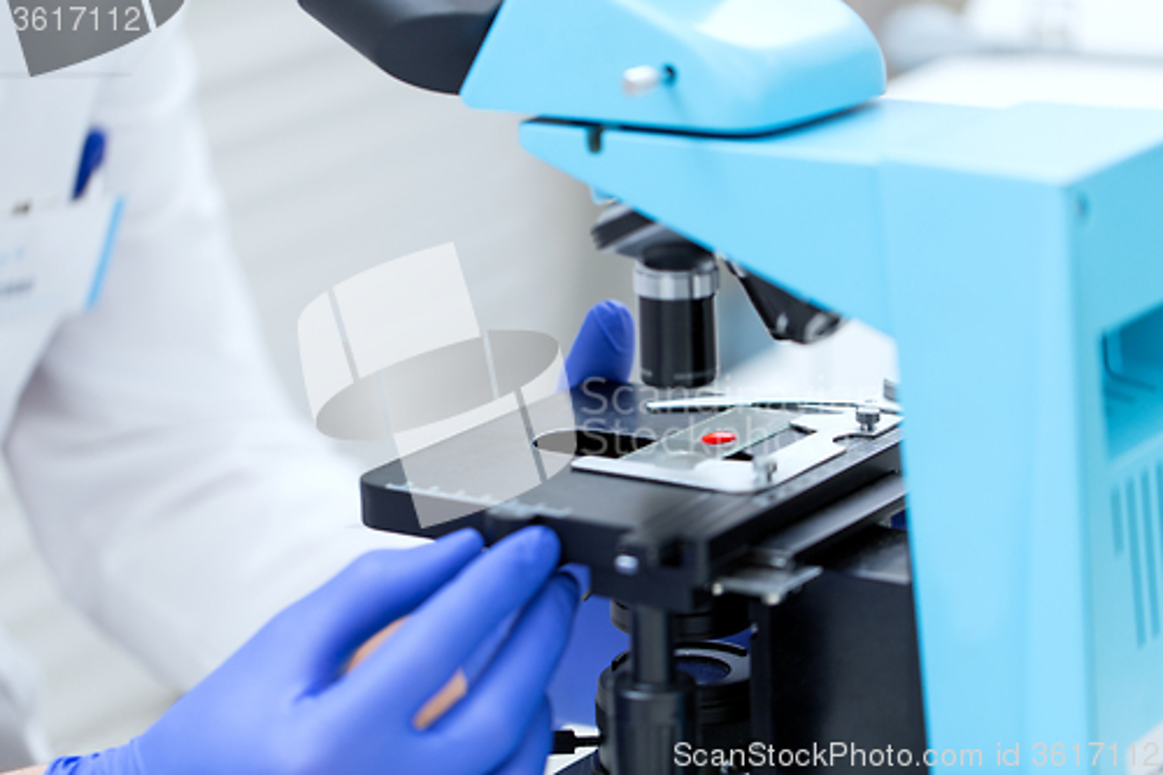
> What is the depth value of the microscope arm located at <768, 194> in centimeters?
55.4
